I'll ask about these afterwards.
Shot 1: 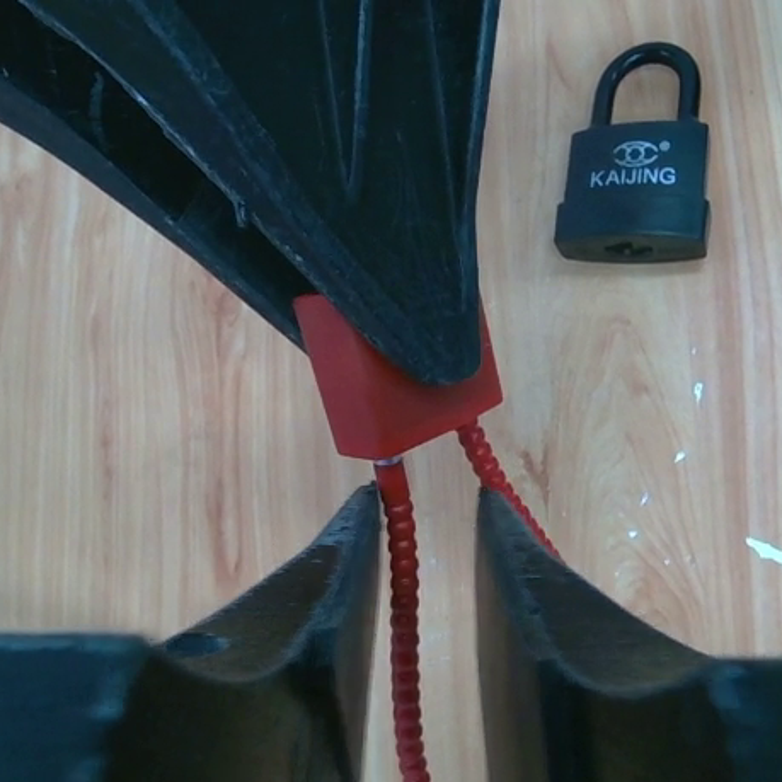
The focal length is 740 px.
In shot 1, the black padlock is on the right.
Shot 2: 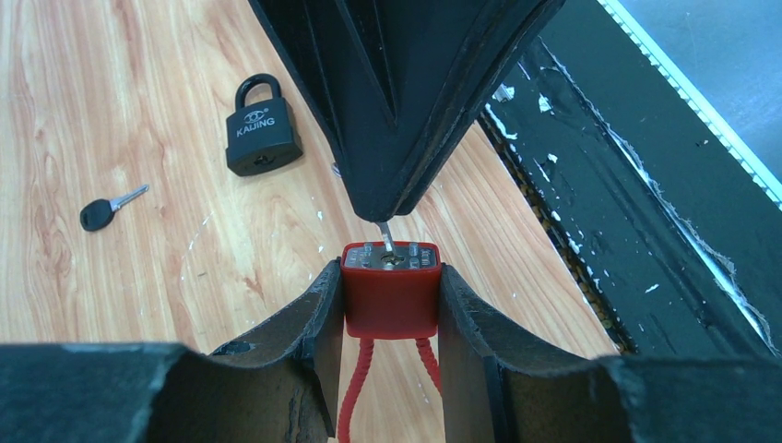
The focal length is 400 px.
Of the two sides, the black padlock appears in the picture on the left.
